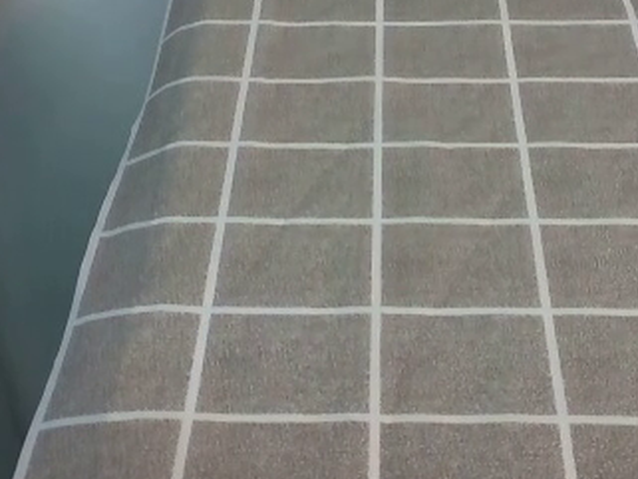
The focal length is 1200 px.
<question>How far are point (561, 297) and point (48, 462) from each other in centimeters? Number only.</question>
<answer>16</answer>
<question>How far away from the viewer does point (533, 414) sit in centimeters? Number only.</question>
<answer>34</answer>
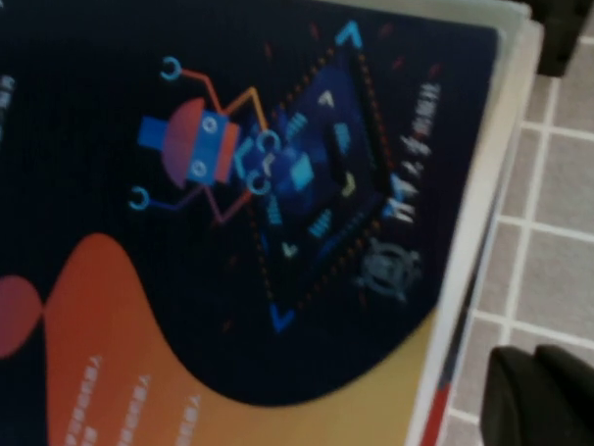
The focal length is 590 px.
<question>How far are point (277, 36) and the small robot graphic at (203, 141) from each other in centimeters? Number only.</question>
<answer>4</answer>
<question>How far away from the viewer does the small robot graphic at (203, 141) sit in centimeters? Number only.</question>
<answer>17</answer>
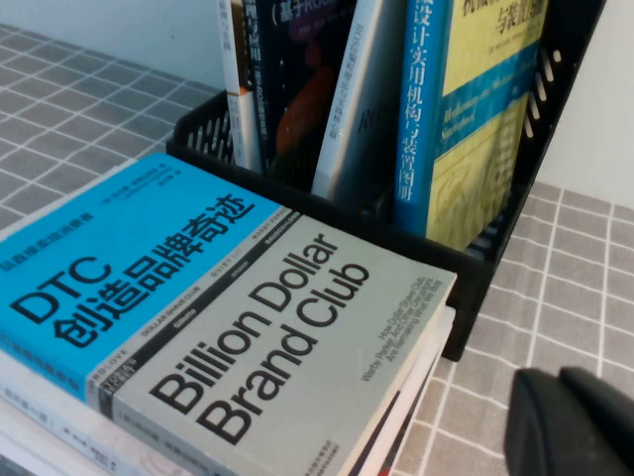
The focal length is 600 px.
<question>How far are point (86, 211) and point (484, 265) from each other in centimeters? Number only.</question>
<answer>25</answer>
<question>How far away from the viewer does point (270, 144) sit in centimeters? Number only.</question>
<answer>50</answer>
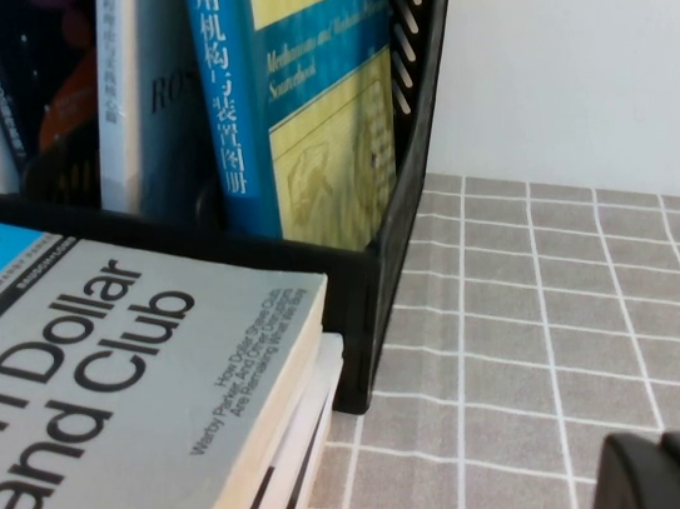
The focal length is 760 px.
<question>How far are the cloth at (555, 295) and the stand at (403, 183) from each other in centimeters? Number only.</question>
<answer>15</answer>
<question>How far away from the viewer does point (18, 265) sit in centimeters? Number only.</question>
<answer>31</answer>
